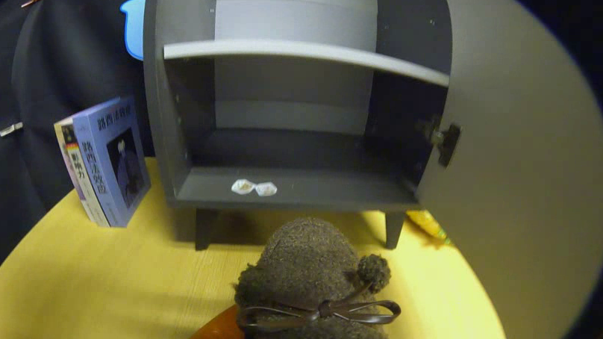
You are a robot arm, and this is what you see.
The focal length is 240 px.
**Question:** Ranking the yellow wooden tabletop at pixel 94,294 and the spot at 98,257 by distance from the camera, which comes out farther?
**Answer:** The spot at 98,257

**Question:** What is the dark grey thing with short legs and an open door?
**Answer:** It is a small cabinet.

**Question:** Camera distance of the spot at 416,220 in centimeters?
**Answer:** 16.8 cm

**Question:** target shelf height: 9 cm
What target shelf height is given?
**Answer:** The target shelf height is 9 cm.

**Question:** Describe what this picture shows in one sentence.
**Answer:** A small dark cabinet with its door open stands on a yellow wooden table, with books to its left and a fuzzy brown object with a dark bow in front.

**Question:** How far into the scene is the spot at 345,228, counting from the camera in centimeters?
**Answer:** 16.5 cm

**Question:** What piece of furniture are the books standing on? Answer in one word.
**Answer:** Table

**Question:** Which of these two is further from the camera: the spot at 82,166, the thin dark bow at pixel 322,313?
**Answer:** The spot at 82,166

